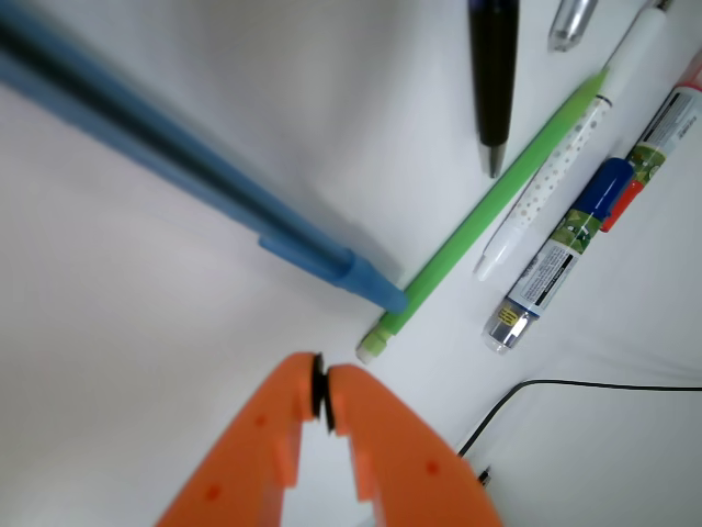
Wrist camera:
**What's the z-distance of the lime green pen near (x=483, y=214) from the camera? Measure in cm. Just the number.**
14.1

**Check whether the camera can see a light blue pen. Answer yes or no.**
yes

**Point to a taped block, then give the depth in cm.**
no taped block visible

